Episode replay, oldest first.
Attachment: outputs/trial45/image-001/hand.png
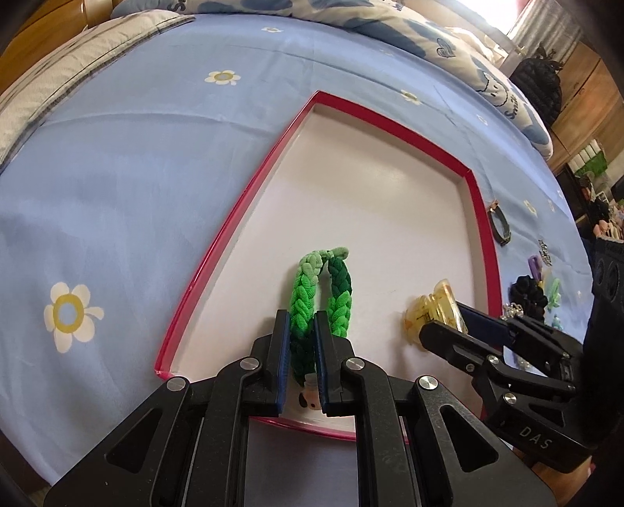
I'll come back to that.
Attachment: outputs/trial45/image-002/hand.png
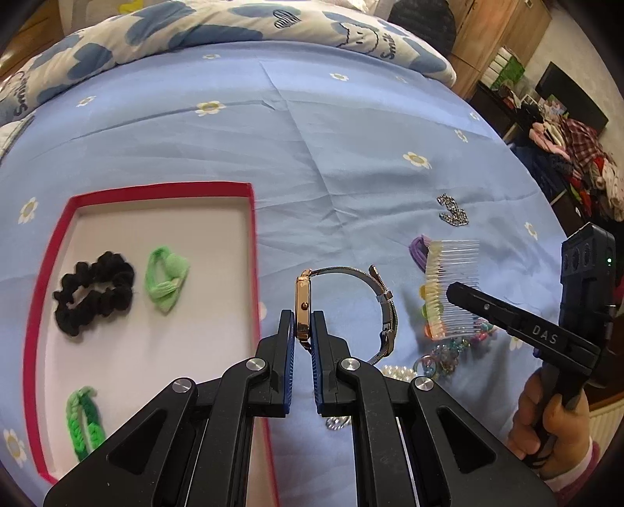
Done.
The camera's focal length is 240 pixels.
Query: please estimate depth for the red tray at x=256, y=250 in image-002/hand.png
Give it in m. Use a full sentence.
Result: Relative to the camera, the red tray at x=256, y=250 in image-002/hand.png sits at a depth of 0.175 meters.
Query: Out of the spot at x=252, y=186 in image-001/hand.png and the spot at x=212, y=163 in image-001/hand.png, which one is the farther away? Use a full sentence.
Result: Between the spot at x=212, y=163 in image-001/hand.png and the spot at x=252, y=186 in image-001/hand.png, the one that lies farther from the camera is the spot at x=212, y=163 in image-001/hand.png.
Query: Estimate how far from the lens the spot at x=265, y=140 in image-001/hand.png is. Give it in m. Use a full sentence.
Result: The camera sees the spot at x=265, y=140 in image-001/hand.png at a depth of 0.195 meters.
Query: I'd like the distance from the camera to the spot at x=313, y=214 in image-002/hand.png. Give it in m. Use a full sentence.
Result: The depth at the spot at x=313, y=214 in image-002/hand.png is 0.237 meters.
